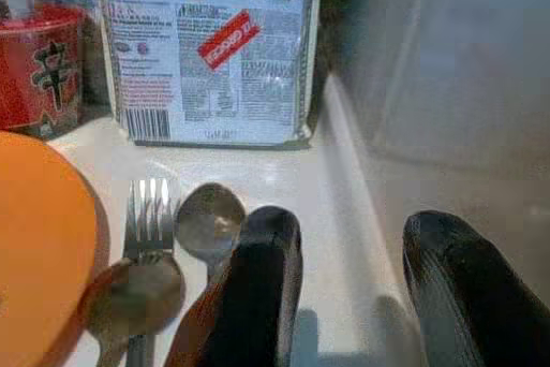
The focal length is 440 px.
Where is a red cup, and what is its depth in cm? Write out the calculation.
Position in the image: (28, 58)
Opposite edges: (29, 17), (29, 126)
Size in pixels = 126 − 17 = 109 px
True size ≈ 7.0 cm
Distance = focal length × true size / size in pixels = 440 × 7.0 / 109 = 28.3 cm
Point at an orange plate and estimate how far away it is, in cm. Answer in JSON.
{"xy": [34, 213], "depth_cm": 22.5}
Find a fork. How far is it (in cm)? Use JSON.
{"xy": [149, 230], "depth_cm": 23.4}
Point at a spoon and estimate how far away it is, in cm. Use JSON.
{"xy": [211, 216], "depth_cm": 24.8}
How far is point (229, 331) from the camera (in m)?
0.062
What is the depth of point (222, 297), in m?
0.067
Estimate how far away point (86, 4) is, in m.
0.326
